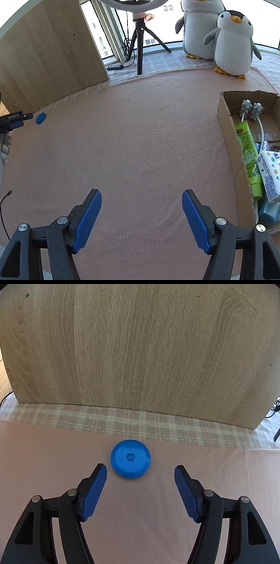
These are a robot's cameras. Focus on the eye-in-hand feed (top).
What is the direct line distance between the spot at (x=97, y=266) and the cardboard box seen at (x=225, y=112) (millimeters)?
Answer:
Just about 363 millimeters.
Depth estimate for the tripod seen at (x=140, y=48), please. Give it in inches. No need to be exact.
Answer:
The tripod seen at (x=140, y=48) sits about 16 inches away.
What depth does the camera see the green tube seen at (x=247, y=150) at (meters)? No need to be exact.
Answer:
I'd say 0.20 meters.
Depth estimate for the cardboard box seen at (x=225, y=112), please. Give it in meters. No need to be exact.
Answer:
Close to 0.22 meters.
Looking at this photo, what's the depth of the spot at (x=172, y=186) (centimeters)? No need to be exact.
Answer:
I'd say 24 centimeters.
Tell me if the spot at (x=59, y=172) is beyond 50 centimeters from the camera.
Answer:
no
